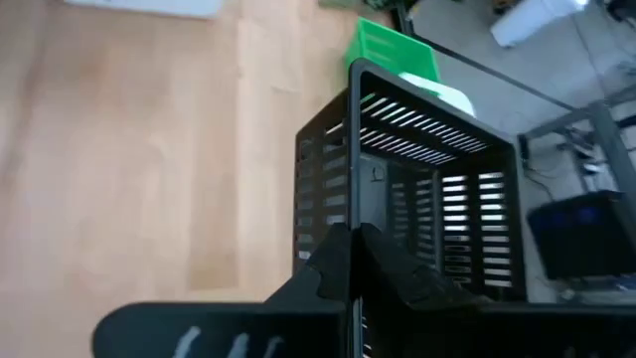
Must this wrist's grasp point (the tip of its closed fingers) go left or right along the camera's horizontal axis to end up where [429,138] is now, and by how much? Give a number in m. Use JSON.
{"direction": "right", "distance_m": 0.051}

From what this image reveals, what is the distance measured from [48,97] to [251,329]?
358 mm

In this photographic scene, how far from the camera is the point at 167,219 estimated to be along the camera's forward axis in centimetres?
30.6

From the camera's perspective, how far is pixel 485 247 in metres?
0.20

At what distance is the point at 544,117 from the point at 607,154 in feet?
3.25

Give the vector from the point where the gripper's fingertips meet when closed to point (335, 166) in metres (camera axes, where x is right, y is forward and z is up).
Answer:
(-0.005, 0.010, 0.024)

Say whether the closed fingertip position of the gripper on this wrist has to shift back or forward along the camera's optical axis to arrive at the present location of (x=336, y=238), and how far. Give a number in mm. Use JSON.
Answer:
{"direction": "back", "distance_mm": 19}

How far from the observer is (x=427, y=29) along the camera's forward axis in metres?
2.25

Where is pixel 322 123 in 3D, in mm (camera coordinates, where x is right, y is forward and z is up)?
(1, 133, 23)

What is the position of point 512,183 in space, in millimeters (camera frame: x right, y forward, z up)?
(113, 189, -2)

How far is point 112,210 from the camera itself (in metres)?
0.29

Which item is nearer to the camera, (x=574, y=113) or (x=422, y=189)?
(x=422, y=189)

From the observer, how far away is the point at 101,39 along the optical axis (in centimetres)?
32.7

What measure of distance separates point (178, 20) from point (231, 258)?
0.932 ft

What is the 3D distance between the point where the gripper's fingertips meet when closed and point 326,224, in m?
0.02

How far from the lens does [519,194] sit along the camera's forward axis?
18.6 cm

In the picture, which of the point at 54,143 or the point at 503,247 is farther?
the point at 54,143

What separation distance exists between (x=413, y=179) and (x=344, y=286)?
0.522 feet

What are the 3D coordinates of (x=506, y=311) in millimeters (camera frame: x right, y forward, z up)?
(20, 35, -14)

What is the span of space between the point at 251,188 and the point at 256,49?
193 mm

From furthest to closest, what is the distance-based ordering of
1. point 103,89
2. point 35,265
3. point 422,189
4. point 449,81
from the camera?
point 449,81 → point 103,89 → point 35,265 → point 422,189

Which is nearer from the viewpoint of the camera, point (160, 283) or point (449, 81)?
point (160, 283)

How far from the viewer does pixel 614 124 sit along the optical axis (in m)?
1.87

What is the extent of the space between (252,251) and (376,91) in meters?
0.25

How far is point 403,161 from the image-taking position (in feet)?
0.67

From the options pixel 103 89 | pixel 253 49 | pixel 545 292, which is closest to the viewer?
pixel 103 89

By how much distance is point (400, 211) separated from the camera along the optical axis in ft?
0.64
